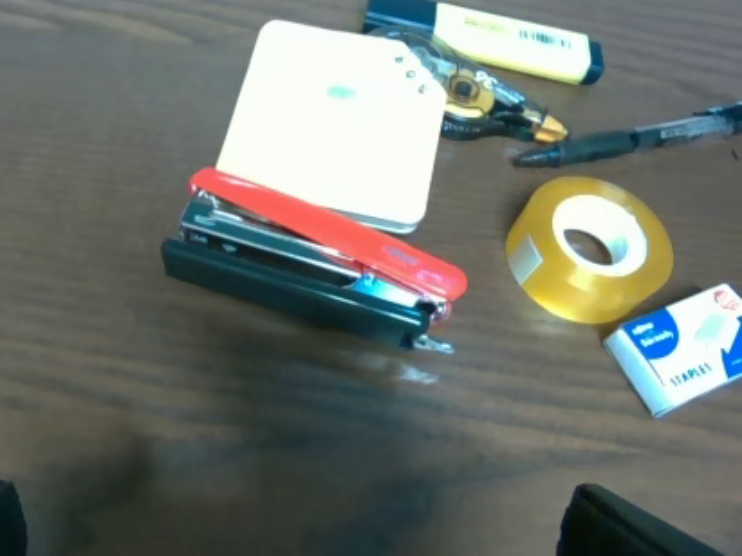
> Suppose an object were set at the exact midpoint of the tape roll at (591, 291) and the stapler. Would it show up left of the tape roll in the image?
Yes.
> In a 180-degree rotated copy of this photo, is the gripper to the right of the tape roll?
Yes.
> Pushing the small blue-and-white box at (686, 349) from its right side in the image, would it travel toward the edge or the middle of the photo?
The middle.
